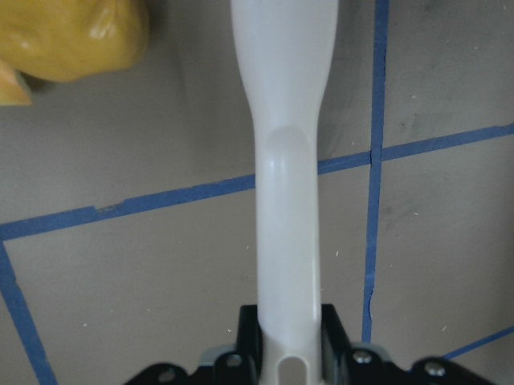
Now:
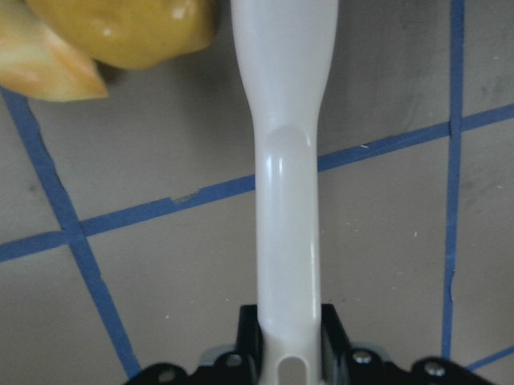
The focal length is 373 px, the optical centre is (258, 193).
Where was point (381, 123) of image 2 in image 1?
hidden
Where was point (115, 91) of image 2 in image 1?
[40, 100]
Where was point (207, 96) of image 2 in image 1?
[136, 111]
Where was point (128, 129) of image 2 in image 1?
[53, 136]
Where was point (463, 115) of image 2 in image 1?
[384, 147]
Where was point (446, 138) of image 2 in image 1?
[368, 166]
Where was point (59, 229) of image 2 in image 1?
out of view
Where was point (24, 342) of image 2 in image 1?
out of view
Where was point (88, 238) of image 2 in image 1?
[5, 242]
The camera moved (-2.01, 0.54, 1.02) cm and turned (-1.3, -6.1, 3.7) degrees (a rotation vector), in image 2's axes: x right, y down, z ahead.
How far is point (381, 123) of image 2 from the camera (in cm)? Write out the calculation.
Same point in image 1: hidden, so can't triangulate
Depth by eye ≈ 22.9 cm
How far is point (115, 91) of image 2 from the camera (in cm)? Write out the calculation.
Same point in image 1: (40, 100)
Lens distortion: small
Corrected for the turn = (40, 100) rotated by (1.3, 6.1, -3.7) degrees = (84, 109)
Disparity in x = 84 - 115 = -31 px
Pixels from centre = 84 - 258 = -174 px
Depth = (focal length * move right - pixels from centre * move ahead) / disparity = (373 * (-2.01) - (-174) * 1.02) / (-31) = (-749.73 - (-177.48)) / (-31) = -572.25 / (-31) = 18.5 cm
